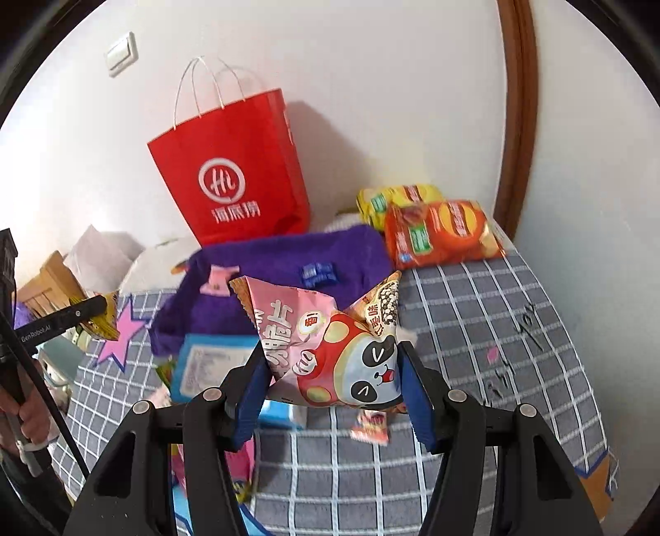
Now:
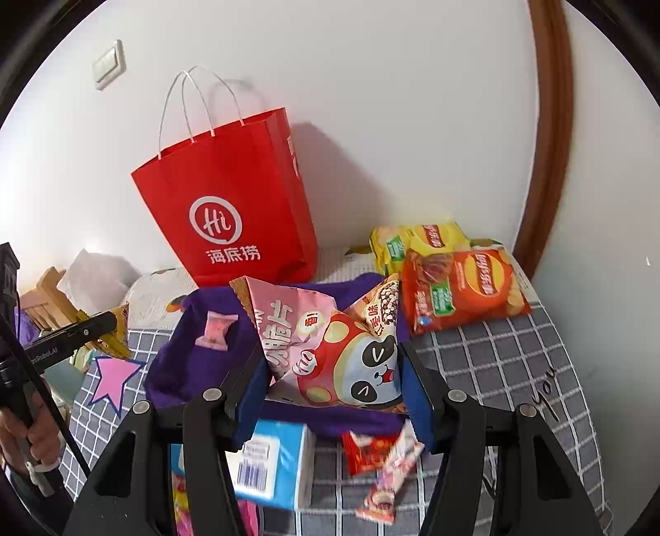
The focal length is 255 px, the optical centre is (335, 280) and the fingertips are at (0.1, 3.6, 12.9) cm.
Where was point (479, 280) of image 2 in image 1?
[453, 224]
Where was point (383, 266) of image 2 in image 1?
[368, 217]
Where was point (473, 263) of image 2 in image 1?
[447, 210]
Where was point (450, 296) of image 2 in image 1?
[427, 236]
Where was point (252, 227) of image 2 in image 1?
[253, 186]
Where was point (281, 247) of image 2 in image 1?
[279, 204]
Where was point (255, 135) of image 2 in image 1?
[258, 109]
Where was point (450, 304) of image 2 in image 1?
[427, 244]
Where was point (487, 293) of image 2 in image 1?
[461, 234]
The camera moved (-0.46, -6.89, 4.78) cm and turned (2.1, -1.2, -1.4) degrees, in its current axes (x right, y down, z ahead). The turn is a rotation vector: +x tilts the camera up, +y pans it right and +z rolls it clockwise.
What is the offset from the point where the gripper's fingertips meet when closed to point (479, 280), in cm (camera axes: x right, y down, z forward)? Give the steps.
Same point in image 1: (453, 224)
Lens distortion: too large to triangulate
Estimated depth ≈ 30.6 cm
Right of the camera ≈ 19.7 cm
Down from the camera ≈ 0.0 cm
Offset = (right, down, depth) - fingertips = (19.7, 0.0, 30.6) - (0.1, 3.6, 12.9) = (19.6, -3.6, 17.7) cm
Would closing now pinch that exact spot? no
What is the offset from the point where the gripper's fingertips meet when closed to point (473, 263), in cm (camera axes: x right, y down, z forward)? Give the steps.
Same point in image 1: (447, 210)
Lens distortion: too large to triangulate
Estimated depth ≈ 31.2 cm
Right of the camera ≈ 18.9 cm
Down from the camera ≈ -2.4 cm
Offset = (right, down, depth) - fingertips = (18.9, -2.4, 31.2) - (0.1, 3.6, 12.9) = (18.8, -6.0, 18.3) cm
Would closing now pinch that exact spot? no
